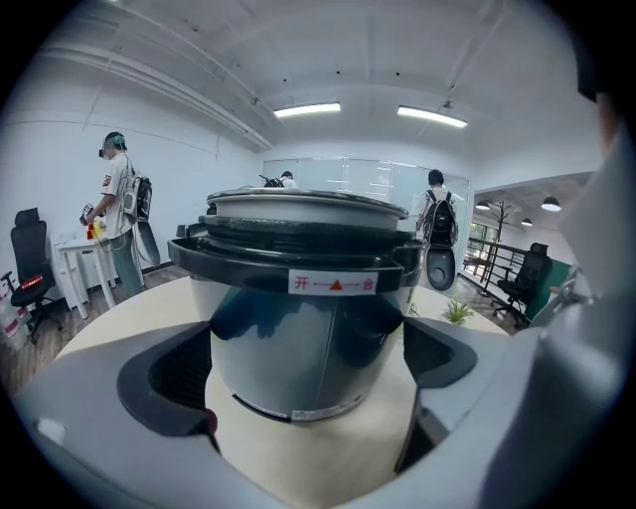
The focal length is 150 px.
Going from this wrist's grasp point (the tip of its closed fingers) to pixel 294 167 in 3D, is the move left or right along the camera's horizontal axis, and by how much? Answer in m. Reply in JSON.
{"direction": "left", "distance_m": 0.534}

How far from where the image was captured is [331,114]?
10.043 ft

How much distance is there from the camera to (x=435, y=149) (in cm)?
262.1

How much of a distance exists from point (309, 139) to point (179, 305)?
4.44 m

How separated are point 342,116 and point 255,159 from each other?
2.63 m

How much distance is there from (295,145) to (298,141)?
136mm

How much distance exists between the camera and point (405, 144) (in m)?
2.83

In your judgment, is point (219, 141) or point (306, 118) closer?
point (219, 141)

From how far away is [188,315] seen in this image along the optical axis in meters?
0.26

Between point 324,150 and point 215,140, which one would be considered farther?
point 324,150

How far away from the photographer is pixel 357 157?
3.24m

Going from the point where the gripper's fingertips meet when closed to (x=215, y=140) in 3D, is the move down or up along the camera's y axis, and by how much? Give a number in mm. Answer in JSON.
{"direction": "up", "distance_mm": 2470}

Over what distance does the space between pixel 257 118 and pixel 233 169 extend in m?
1.64

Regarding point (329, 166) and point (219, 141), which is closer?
point (219, 141)

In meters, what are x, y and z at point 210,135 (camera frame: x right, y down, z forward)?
(-2.171, -2.444, 2.266)

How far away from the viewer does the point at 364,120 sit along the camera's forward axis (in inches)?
114.74

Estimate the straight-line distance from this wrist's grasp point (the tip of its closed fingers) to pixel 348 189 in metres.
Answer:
3.83

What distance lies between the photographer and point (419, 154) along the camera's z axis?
2.79 meters

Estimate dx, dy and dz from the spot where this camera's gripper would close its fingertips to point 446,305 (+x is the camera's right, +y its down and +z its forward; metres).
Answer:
(0.406, 0.113, 0.253)

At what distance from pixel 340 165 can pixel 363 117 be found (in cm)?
142.5

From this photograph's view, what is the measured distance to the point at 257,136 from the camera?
116.28 inches

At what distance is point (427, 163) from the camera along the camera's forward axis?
9.123ft

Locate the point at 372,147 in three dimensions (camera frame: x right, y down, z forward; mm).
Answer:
(1415, -2564, 3083)

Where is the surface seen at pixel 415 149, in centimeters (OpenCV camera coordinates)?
(245.9, -249.2, 278.4)

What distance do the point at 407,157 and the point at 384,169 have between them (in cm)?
68.6
